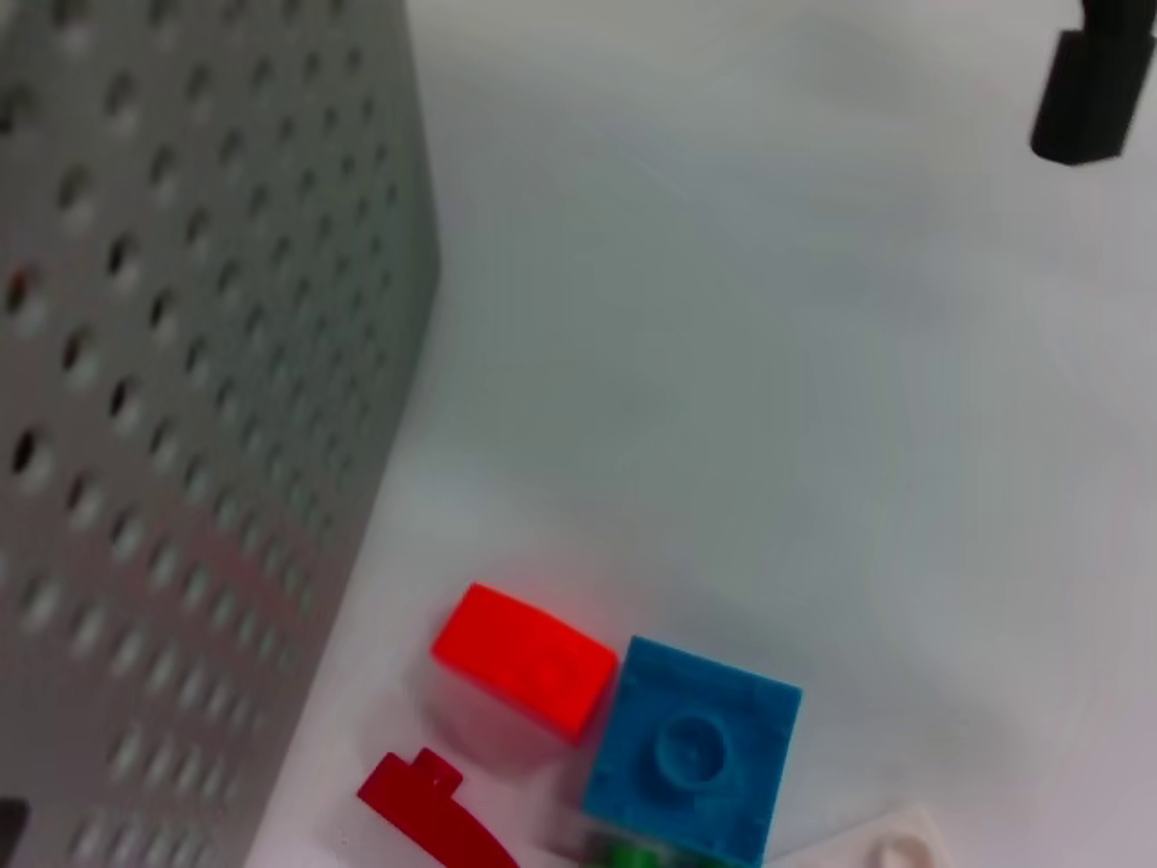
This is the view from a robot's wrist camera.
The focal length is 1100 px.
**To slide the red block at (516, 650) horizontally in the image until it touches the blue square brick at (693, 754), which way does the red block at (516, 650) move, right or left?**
Right

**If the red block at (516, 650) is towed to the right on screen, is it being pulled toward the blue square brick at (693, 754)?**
Yes

